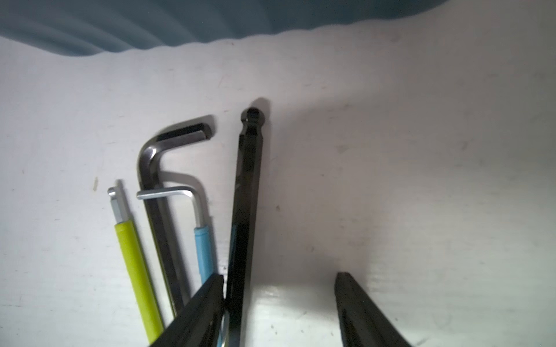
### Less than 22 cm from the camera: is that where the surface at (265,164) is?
Yes.

